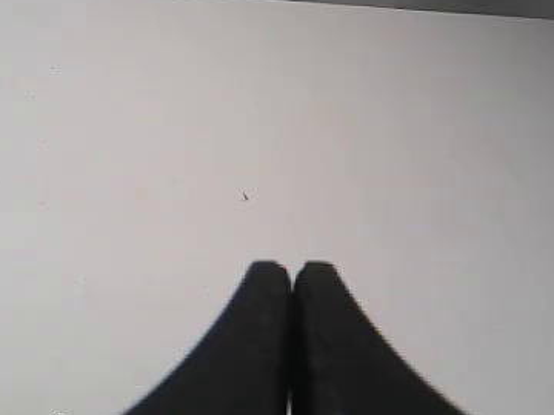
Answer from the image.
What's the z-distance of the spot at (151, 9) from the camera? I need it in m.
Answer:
roughly 0.617 m
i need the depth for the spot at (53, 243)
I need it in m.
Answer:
roughly 0.393 m
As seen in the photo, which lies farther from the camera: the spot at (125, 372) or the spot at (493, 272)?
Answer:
the spot at (493, 272)
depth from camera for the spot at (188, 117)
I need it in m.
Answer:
roughly 0.496 m
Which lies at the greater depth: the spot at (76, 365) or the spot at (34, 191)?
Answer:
the spot at (34, 191)
